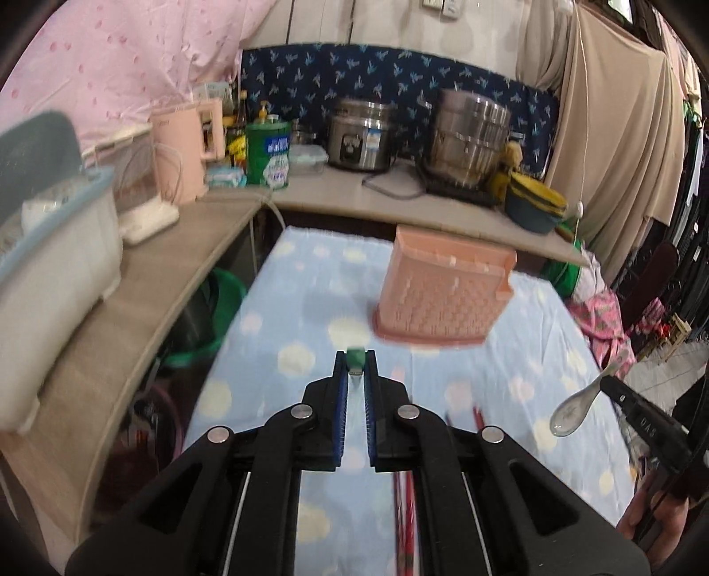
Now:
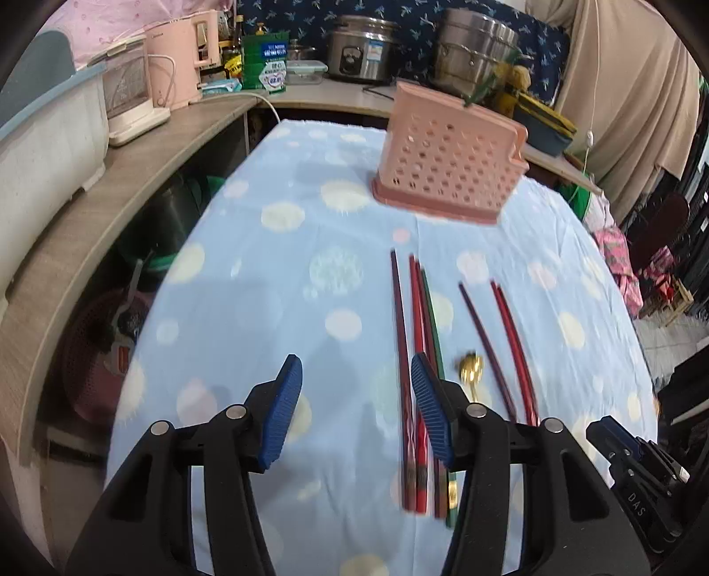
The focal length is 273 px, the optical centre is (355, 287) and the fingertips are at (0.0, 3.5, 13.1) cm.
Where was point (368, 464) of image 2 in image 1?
[371, 557]
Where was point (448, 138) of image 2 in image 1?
[440, 287]
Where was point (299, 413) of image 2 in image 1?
[321, 524]
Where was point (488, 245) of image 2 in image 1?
[474, 371]
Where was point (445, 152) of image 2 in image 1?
[437, 299]
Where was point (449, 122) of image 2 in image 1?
[440, 275]
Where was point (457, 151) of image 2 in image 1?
[448, 295]
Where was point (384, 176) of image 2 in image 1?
[384, 318]
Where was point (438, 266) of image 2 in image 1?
[428, 401]
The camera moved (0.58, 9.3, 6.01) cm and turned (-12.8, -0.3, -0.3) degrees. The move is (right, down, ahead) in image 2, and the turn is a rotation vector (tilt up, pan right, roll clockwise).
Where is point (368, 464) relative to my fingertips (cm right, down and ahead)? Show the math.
Same point in image 1: (371, 557)
Lens distortion: too large to triangulate
Depth: about 15.9 cm
Right of the camera: about 0.9 cm
Down from the camera: about 12.2 cm
From the fingertips = (right, down, depth) - fingertips = (0.9, 12.2, 15.9) - (0.0, 3.5, 13.1) = (0.9, 8.7, 2.8) cm
Between the fingers? no
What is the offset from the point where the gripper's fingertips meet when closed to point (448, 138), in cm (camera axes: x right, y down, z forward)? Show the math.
Same point in image 1: (440, 287)
Lens distortion: too large to triangulate
Depth: about 25.4 cm
Right of the camera: about 10.1 cm
Down from the camera: about -16.3 cm
From the fingertips = (right, down, depth) - fingertips = (10.1, -16.3, 25.4) - (0.0, 3.5, 13.1) = (10.1, -19.8, 12.3) cm
Between the fingers? no
